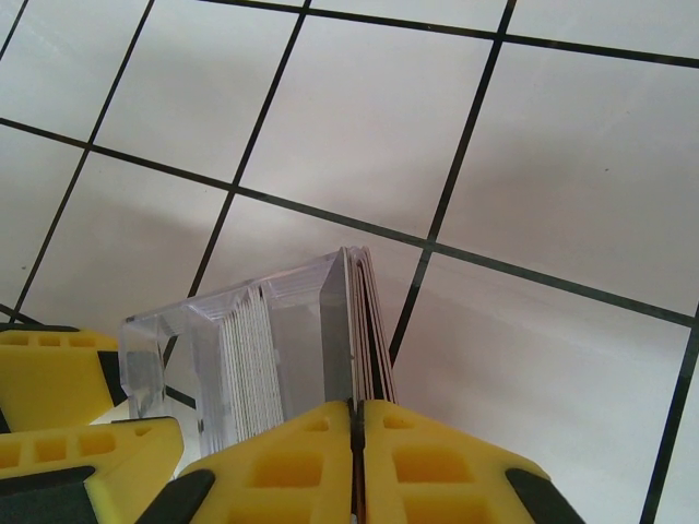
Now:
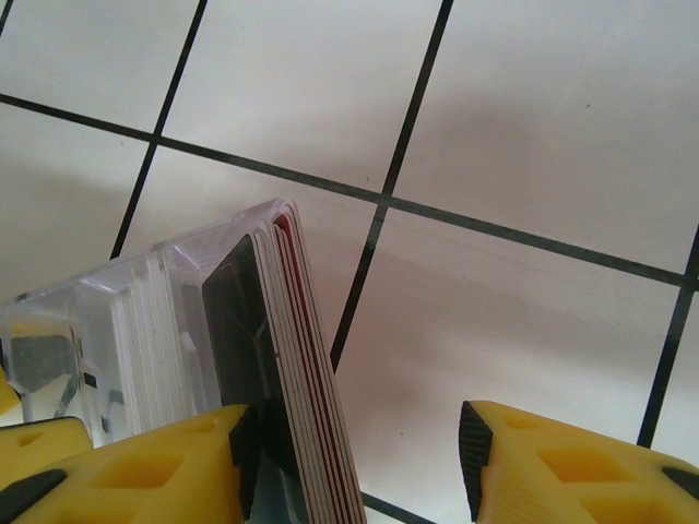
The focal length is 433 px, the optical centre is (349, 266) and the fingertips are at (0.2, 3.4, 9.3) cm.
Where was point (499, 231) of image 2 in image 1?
[530, 275]
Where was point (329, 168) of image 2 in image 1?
[382, 217]
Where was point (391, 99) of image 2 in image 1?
[435, 162]
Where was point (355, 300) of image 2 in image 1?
[402, 330]
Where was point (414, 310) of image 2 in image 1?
[454, 340]
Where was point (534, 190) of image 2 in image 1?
[560, 241]
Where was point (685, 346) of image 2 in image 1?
[696, 382]
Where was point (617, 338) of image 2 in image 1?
[634, 373]
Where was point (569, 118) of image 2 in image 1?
[586, 180]
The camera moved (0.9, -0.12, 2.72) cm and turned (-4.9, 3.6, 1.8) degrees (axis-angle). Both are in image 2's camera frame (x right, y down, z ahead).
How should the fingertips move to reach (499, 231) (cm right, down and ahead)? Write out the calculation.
Same point in image 1: (530, 275)
Lens distortion: small
Corrected for the turn = (530, 275) rotated by (4.9, -3.6, -1.8) degrees = (499, 233)
Shift in y = 233 - 231 = 2 px, too small to triangulate
Estimated depth ≈ 14.6 cm
Right of the camera = (x - centre x) × depth / focal length = (499 - 349) × 14.6 / 433 = 5.1 cm
Down from the camera = (y - centre y) × depth / focal length = (231 - 266) × 14.6 / 433 = -1.2 cm
Offset = (right, down, depth) - fingertips = (5.1, -1.2, 14.6) - (0.2, 3.4, 9.3) = (4.9, -4.6, 5.3) cm
If I closed now, would that point be between the fingertips? no
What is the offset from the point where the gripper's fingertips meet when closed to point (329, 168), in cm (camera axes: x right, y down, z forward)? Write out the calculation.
Same point in image 1: (382, 217)
Lens distortion: small
Corrected for the turn = (382, 217) rotated by (4.9, -3.6, -1.8) degrees = (353, 179)
Shift in x = 353 - 329 = 24 px
Pixels from centre = 353 - 349 = 4 px
Depth = (focal length × move right - pixels from centre × move ahead) / shift = (433 × 0.9 - 4 × 2.72) / 24 = (389.7 - 10.88) / 24 = 378.82 / 24 = 15.8 cm
Right of the camera = (x - centre x) × depth / focal length = (329 - 349) × 15.8 / 433 = -0.7 cm
Down from the camera = (y - centre y) × depth / focal length = (168 - 266) × 15.8 / 433 = -3.6 cm
Offset = (right, down, depth) - fingertips = (-0.7, -3.6, 15.8) - (0.2, 3.4, 9.3) = (-0.9, -7.0, 6.5) cm
If I closed now, would that point be between the fingertips? no
